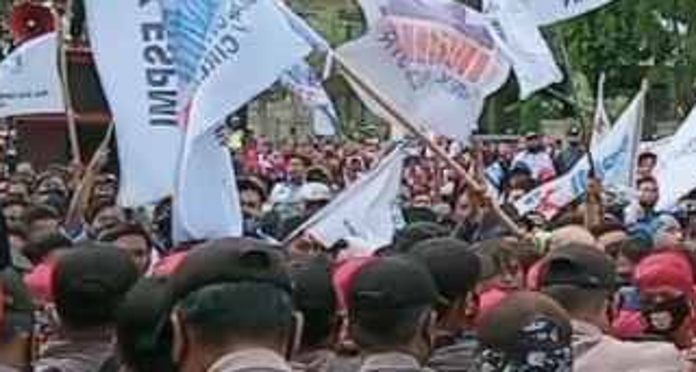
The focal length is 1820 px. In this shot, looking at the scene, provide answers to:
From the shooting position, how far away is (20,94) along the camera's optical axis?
13733mm

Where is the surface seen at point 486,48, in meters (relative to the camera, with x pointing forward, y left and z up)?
(9.49, -0.72, 0.72)

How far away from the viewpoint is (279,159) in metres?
27.4

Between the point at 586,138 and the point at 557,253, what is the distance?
6.04 meters

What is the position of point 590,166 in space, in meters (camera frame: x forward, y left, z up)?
(10.40, -1.39, 0.11)

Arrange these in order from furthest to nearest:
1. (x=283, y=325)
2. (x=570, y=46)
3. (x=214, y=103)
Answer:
(x=570, y=46)
(x=214, y=103)
(x=283, y=325)

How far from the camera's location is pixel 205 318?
12.3 ft

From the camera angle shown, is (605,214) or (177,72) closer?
(177,72)

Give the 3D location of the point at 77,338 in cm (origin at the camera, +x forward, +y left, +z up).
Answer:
(502, 73, -41)

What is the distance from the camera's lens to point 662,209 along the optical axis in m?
13.5

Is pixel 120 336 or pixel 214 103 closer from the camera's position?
pixel 120 336

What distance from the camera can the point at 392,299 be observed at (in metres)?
4.57

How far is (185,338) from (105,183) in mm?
12472

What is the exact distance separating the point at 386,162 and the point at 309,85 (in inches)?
35.1

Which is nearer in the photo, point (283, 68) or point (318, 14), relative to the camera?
point (283, 68)

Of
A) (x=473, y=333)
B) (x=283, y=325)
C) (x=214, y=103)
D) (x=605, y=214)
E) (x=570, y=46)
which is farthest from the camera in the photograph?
(x=570, y=46)

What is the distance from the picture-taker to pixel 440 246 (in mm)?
5451

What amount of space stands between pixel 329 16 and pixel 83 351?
147 ft

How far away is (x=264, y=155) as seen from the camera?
31.1 meters

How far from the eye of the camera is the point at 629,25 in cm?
4709

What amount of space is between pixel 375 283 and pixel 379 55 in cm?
466

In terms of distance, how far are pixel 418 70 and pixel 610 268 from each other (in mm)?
4165

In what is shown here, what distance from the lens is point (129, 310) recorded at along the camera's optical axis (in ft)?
14.6
